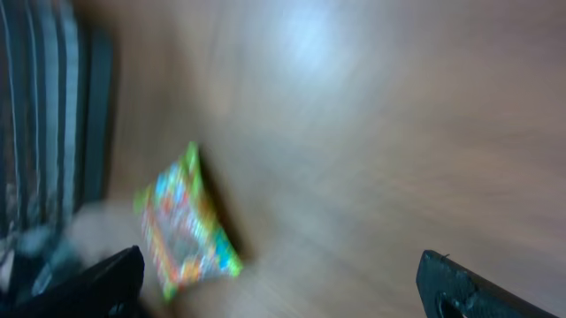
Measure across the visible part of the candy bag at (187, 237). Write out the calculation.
Actual size ≈ 12.5 cm
Endpoints: (164, 171), (202, 278)
Size in pixels = √((202 - 164)² + (278 - 171)²) = 114 px
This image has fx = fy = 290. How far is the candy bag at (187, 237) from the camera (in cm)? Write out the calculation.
Depth = focal length · actual size / size in pixels = 290 · 12.5 / 114 = 31.8 cm
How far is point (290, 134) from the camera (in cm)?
24.6
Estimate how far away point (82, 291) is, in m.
0.07
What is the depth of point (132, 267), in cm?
8.8
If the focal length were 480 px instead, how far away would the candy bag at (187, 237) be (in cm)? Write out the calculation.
Depth = focal length · actual size / size in pixels = 480 · 12.5 / 114 = 52.6 cm
